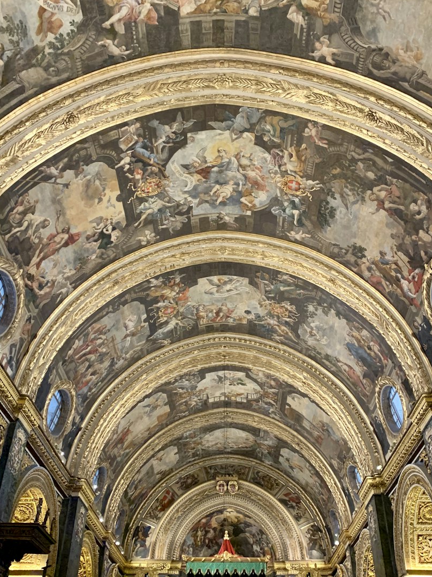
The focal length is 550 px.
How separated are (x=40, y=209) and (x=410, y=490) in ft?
41.2

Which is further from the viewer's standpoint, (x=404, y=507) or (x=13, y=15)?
(x=404, y=507)

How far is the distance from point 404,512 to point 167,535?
1547cm

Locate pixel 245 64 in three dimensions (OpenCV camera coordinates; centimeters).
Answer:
(66, -500, 1253)

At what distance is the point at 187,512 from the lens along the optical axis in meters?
28.5

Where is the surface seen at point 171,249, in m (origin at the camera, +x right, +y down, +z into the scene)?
(-1.35, -1.18, 16.79)

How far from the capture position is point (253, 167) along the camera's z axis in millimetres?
14750

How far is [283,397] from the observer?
2296cm

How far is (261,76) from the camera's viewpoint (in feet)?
41.4

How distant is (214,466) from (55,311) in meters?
17.1

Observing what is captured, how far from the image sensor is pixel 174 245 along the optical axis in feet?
54.8

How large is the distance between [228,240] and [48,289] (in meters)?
5.58

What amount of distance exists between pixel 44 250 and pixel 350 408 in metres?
11.6

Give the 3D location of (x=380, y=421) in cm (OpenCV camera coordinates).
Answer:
(537, 435, 1779)

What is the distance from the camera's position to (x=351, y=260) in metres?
15.6

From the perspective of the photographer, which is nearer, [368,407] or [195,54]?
[195,54]

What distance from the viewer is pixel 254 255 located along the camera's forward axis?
17213 mm

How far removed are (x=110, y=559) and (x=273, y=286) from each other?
14017 millimetres

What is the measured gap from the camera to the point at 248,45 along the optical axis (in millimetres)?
12245

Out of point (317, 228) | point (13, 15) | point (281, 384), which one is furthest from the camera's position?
point (281, 384)

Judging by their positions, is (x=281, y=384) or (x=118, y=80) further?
(x=281, y=384)

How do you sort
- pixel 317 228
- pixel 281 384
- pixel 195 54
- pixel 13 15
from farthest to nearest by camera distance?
pixel 281 384
pixel 317 228
pixel 195 54
pixel 13 15

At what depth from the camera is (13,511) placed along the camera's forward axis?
1339 cm
